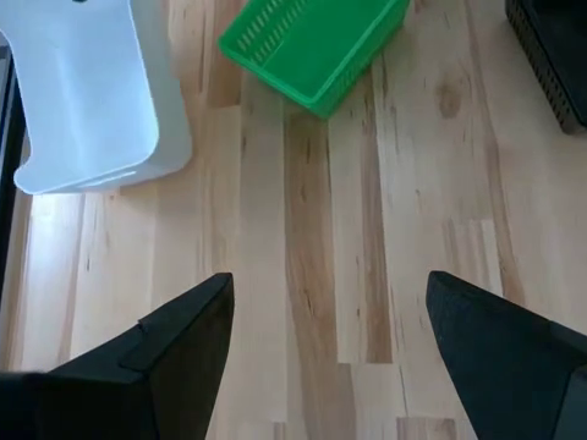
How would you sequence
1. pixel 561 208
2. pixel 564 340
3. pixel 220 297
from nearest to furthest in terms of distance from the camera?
pixel 564 340 → pixel 220 297 → pixel 561 208

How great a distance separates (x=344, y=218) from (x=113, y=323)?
24.8 centimetres

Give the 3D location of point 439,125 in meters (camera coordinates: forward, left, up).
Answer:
(0.347, -0.129, 0.084)

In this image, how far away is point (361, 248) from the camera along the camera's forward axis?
0.34 metres

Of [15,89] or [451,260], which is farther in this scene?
[15,89]

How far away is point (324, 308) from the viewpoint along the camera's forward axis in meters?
0.34

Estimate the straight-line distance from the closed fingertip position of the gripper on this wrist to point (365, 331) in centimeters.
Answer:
23.4

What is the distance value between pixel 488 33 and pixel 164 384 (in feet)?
1.31

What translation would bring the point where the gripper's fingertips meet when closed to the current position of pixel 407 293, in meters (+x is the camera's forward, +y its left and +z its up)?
(0.215, -0.082, -0.041)

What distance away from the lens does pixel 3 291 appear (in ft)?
1.42

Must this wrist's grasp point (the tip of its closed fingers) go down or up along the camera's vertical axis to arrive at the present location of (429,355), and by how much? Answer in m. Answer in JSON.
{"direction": "down", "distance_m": 0.087}

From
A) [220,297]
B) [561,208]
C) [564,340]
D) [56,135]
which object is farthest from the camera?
[56,135]

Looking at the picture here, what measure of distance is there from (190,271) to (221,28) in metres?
0.26

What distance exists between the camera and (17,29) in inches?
15.57

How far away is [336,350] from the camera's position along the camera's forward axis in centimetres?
32.9

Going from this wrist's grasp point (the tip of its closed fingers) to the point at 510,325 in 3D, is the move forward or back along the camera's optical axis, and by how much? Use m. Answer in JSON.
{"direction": "back", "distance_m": 0.037}

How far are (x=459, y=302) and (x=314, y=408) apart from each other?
273mm

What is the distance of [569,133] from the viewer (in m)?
0.32

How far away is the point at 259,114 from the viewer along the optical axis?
0.40 meters

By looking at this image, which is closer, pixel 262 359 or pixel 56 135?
pixel 262 359

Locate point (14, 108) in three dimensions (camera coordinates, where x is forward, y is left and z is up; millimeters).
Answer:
(471, 331, 133)

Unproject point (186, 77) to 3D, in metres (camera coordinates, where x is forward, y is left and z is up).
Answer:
(0.430, 0.116, 0.154)

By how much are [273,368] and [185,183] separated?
19.8 centimetres

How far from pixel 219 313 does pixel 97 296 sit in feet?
1.19

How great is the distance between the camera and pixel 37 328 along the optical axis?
0.41 meters

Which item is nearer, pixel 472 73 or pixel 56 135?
pixel 472 73

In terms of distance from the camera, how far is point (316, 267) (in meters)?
0.35
